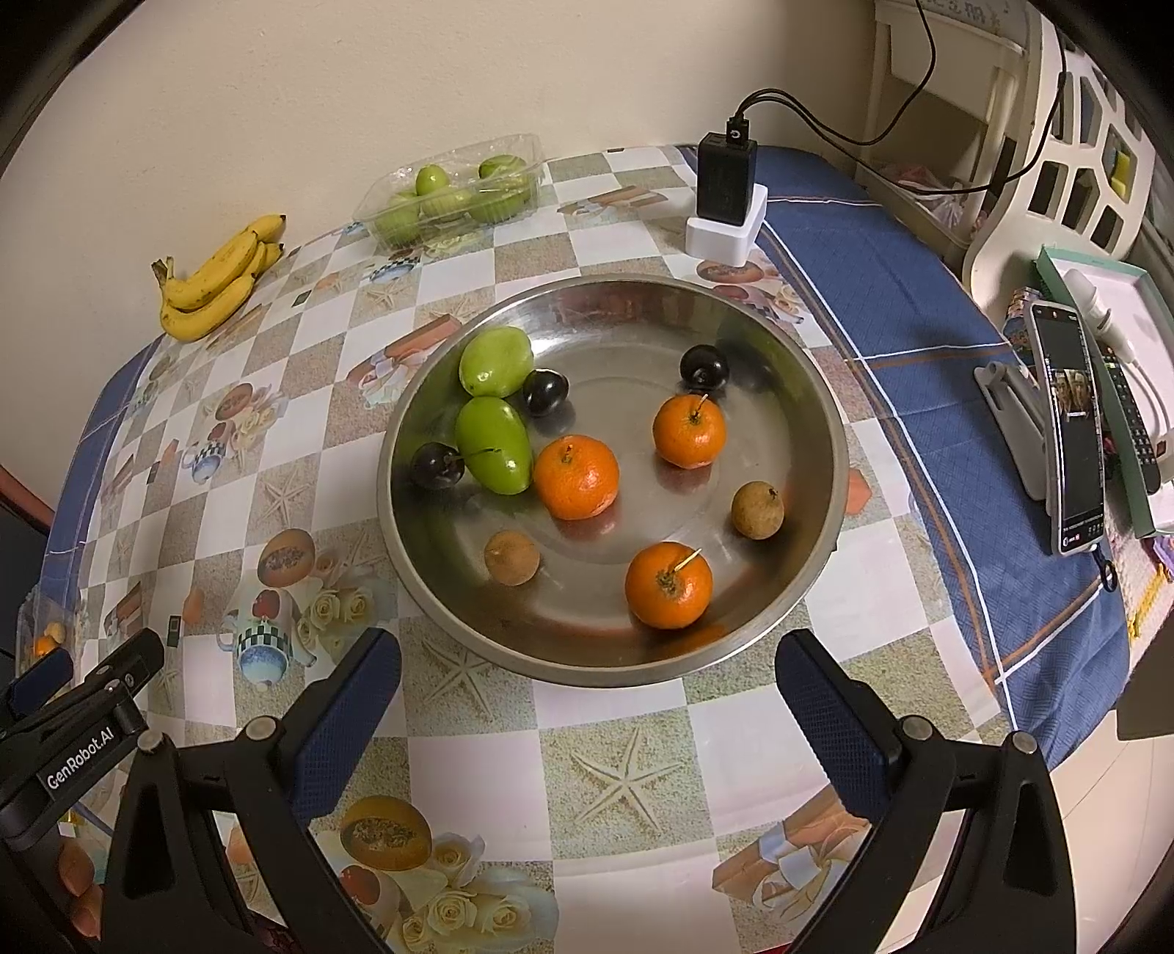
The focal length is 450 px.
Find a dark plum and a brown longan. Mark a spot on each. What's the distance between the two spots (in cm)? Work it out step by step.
Dark plum: pixel (437, 466), depth ≈ 21.4 cm
Brown longan: pixel (512, 558), depth ≈ 20.0 cm
Gap across the image ≈ 5.9 cm
Depth gap = 21.4 − 20.0 = 1.4 cm
Distance = √(gap across the image² + depth gap²) = √(5.9² + 1.4²) = 6.1 cm
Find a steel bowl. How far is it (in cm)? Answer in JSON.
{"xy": [771, 617], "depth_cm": 15.9}
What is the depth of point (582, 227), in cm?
34.0
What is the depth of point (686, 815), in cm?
14.9
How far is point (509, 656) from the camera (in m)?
0.167
